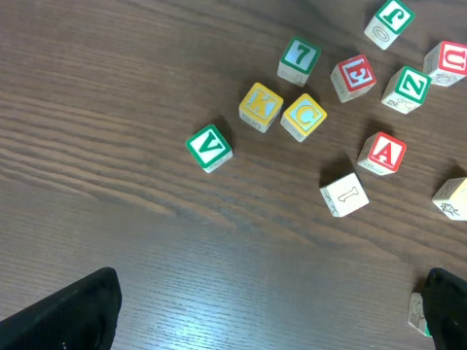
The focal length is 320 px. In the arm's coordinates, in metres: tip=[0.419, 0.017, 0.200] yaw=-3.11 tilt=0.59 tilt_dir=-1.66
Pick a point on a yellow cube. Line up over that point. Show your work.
Yellow cube: at (261, 105)
Going straight down, the gripper lands at: (249, 240)
Offset right in the picture ≈ 0.007 m
Offset up in the picture ≈ 0.120 m
Picture right, in the arm's axes = (cos(yaw), sin(yaw)) = (cos(-3.11), sin(-3.11)) = (-1.000, -0.032)
Picture up, in the arm's axes = (-sin(yaw), cos(yaw)) = (0.032, -1.000)
Move = offset right × picture right + offset up × picture up = 0.007 × (-1.000, -0.032) + 0.120 × (0.032, -1.000) = (-0.003, -0.120) m
New position = tip + move = (0.419, 0.017) + (-0.003, -0.120) = (0.416, -0.103) m
Length of the move = √((-0.003)² + (-0.120)²) = 0.120 m
Lined up before moving (within 0.02 m)? 0.120 ≥ 0.02, so no
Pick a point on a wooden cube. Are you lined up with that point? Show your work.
Wooden cube: at (462, 199)
Going straight down, the gripper lands at: (249, 240)
Offset right in the picture ≈ 0.191 m
Offset up in the picture ≈ 0.039 m
Picture right, in the arm's axes = (cos(yaw), sin(yaw)) = (cos(-3.11), sin(-3.11)) = (-1.000, -0.032)
Picture up, in the arm's axes = (-sin(yaw), cos(yaw)) = (0.032, -1.000)
Move = offset right × picture right + offset up × picture up = 0.191 × (-1.000, -0.032) + 0.039 × (0.032, -1.000) = (-0.190, -0.045) m
New position = tip + move = (0.419, 0.017) + (-0.190, -0.045) = (0.229, -0.028) m
Length of the move = √((-0.190)² + (-0.045)²) = 0.195 m
Lined up (within 0.02 m)? 0.195 ≥ 0.02, so no
